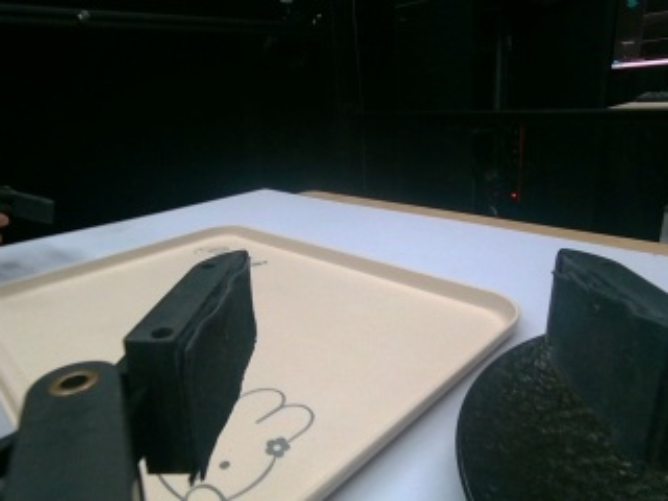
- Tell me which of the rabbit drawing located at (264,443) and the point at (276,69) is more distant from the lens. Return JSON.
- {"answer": "point at (276,69)"}
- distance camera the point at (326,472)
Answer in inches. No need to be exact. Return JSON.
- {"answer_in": 8}
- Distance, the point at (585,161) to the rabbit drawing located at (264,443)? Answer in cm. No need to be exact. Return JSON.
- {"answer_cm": 186}
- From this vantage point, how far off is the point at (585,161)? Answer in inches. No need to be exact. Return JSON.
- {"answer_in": 67}
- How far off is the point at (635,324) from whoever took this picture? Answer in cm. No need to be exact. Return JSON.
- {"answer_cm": 7}
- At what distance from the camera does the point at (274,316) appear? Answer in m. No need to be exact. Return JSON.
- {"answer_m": 0.34}
